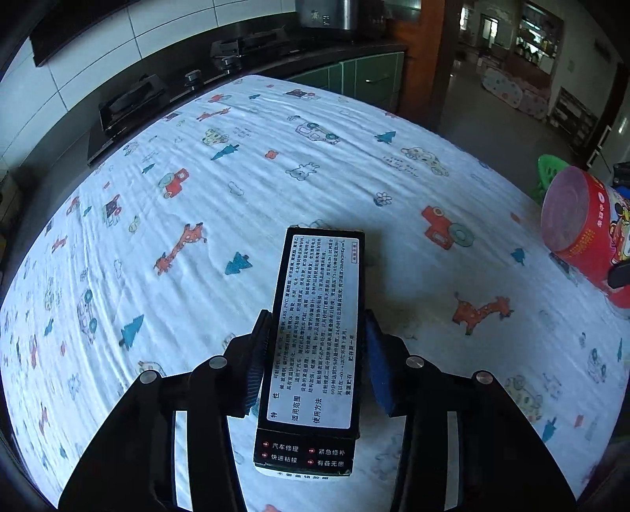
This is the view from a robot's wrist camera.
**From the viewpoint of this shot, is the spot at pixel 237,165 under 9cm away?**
no

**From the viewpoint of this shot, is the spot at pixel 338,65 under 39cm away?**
no

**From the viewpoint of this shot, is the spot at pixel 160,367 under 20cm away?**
yes

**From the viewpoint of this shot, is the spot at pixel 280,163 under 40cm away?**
yes

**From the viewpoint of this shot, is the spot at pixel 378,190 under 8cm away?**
no

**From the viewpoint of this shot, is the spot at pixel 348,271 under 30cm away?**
yes

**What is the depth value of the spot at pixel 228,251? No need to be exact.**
16cm

